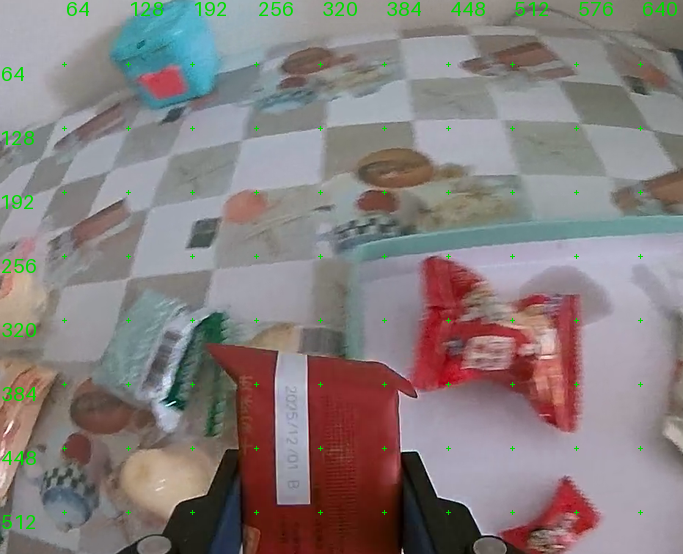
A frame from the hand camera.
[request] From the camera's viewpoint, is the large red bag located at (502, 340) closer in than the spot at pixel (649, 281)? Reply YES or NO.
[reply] YES
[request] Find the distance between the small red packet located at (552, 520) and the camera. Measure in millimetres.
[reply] 157 mm
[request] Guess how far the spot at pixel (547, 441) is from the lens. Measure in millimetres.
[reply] 189 mm
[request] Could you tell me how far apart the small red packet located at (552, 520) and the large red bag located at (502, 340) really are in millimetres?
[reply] 82 mm
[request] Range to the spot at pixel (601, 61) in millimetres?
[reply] 343 mm
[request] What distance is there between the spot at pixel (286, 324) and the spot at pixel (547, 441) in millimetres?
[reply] 142 mm
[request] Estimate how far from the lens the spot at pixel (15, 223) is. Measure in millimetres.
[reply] 366 mm
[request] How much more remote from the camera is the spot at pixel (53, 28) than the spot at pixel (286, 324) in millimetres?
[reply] 152 mm
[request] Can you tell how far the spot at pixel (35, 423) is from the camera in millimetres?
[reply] 242 mm
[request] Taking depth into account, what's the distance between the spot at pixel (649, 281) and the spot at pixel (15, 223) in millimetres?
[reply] 528 mm
